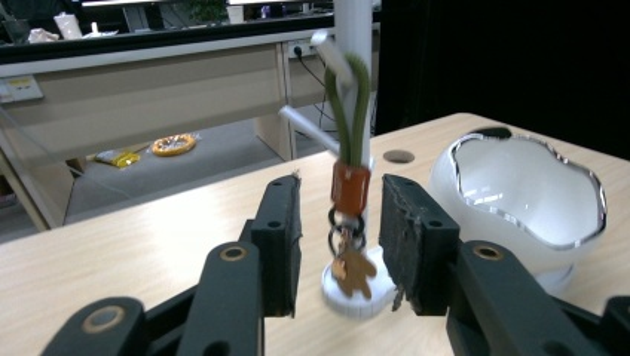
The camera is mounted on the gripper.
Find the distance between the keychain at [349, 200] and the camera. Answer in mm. 209 millimeters
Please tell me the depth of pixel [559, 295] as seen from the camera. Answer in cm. 27.2 centimeters
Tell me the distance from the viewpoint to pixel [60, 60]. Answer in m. 1.163 meters
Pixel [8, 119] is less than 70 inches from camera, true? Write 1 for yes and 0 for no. 1
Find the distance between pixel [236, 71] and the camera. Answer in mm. 1546 millimeters
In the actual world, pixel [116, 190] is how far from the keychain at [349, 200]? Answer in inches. 75.7 inches
